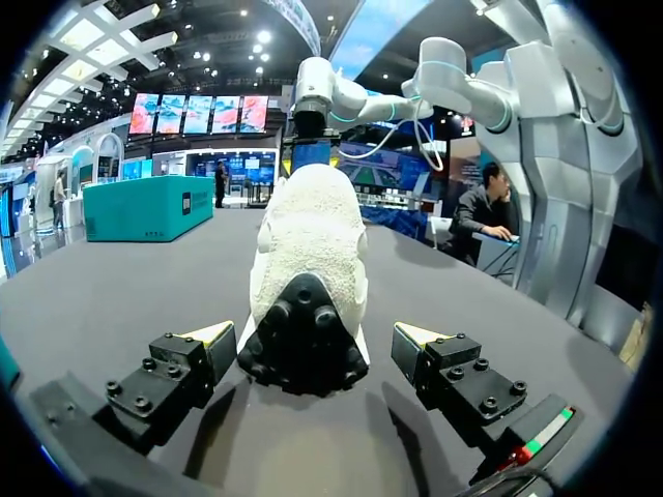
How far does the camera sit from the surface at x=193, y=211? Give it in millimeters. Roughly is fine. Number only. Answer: 508
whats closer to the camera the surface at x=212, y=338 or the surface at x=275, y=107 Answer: surface at x=212, y=338
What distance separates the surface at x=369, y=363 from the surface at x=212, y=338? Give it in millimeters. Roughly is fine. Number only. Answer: 108
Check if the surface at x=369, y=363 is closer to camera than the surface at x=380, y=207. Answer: yes
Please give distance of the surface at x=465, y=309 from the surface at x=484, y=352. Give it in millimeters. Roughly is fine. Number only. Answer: 85
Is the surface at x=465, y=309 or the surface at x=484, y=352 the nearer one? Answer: surface at x=484, y=352
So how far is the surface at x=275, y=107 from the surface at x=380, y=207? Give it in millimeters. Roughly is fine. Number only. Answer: 4428
